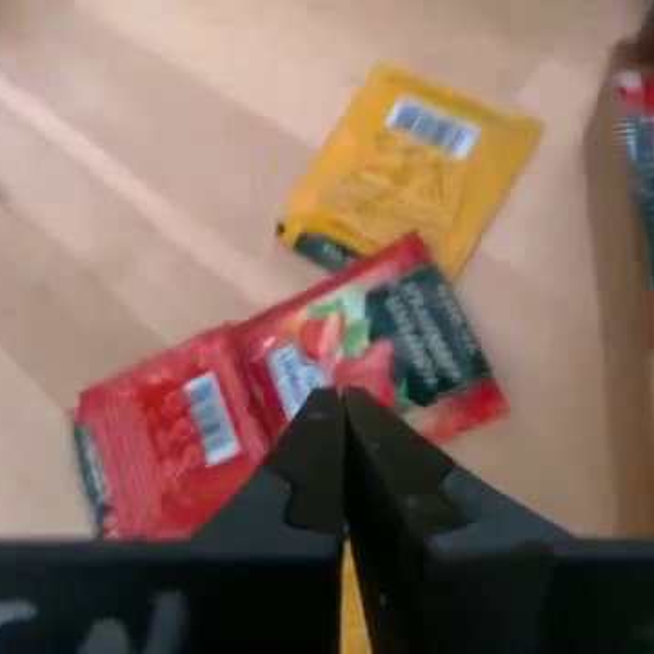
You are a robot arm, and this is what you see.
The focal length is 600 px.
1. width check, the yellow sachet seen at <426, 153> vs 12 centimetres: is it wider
No.
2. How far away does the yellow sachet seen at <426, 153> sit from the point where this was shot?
20.2 centimetres.
